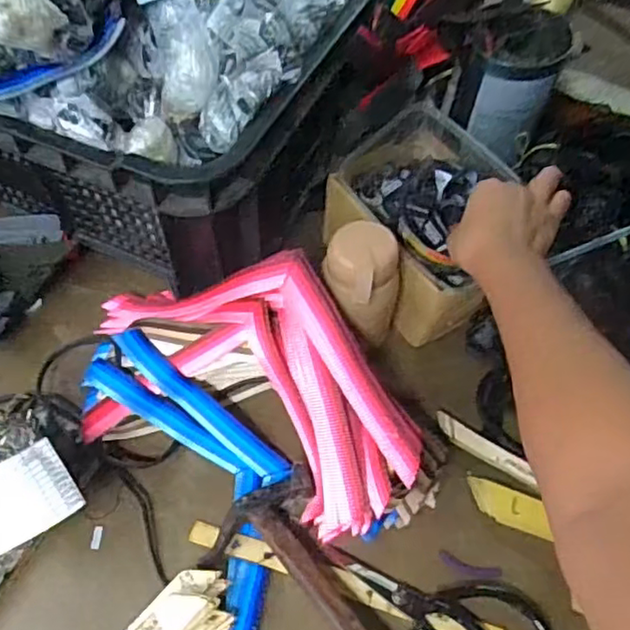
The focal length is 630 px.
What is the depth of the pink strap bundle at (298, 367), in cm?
54.9
